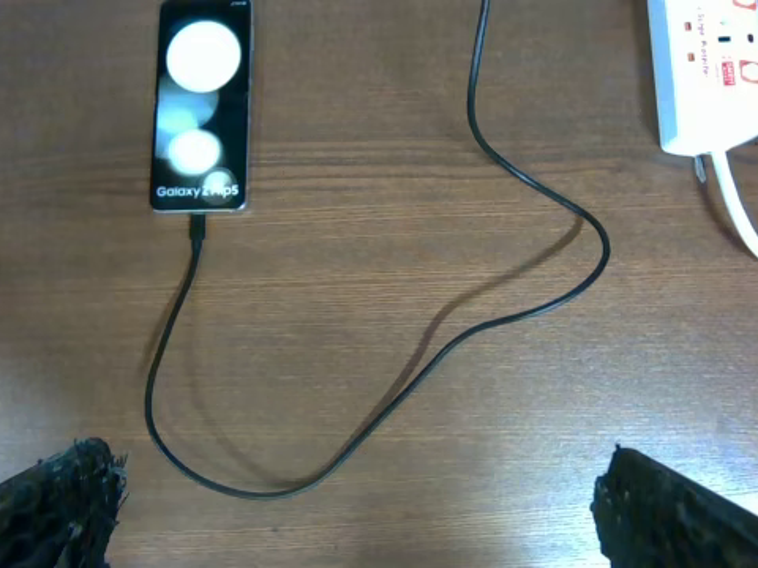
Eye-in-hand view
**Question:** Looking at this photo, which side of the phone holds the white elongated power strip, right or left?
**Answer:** right

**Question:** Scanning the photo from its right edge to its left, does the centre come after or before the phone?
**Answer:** before

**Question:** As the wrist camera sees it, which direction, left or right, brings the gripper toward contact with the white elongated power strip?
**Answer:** right

